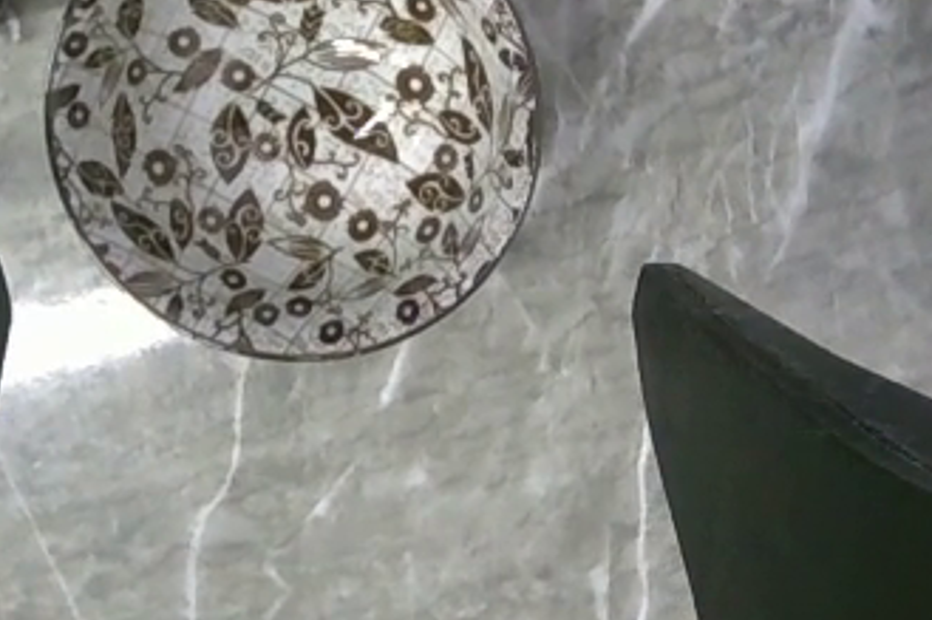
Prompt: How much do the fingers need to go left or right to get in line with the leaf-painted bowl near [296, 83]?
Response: Best guess: 0.4 in to the left.

